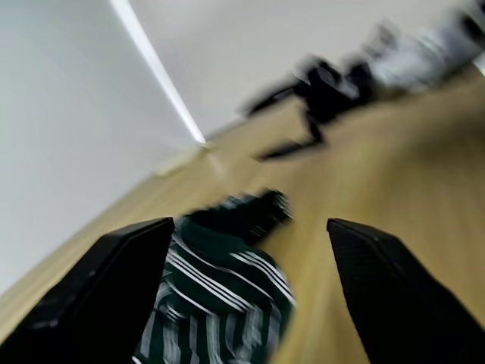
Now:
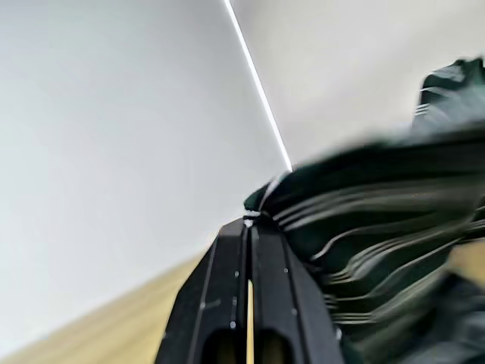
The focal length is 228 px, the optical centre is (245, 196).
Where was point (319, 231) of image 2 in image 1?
moved
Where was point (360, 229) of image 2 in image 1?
moved
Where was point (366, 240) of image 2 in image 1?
moved
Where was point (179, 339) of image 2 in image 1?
on the gripper
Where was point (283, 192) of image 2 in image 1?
moved
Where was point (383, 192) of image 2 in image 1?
moved
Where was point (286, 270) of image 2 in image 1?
on the gripper
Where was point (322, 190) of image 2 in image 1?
moved
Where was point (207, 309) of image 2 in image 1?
on the gripper
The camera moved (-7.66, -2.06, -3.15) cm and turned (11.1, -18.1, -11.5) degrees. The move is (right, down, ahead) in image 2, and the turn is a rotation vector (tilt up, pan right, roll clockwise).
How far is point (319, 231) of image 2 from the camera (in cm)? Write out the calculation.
In image 1: it moved, so can't triangulate
Depth by eye ~ 8.6 cm
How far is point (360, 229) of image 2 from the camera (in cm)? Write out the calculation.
In image 1: it moved, so can't triangulate
Depth by eye ~ 8.6 cm
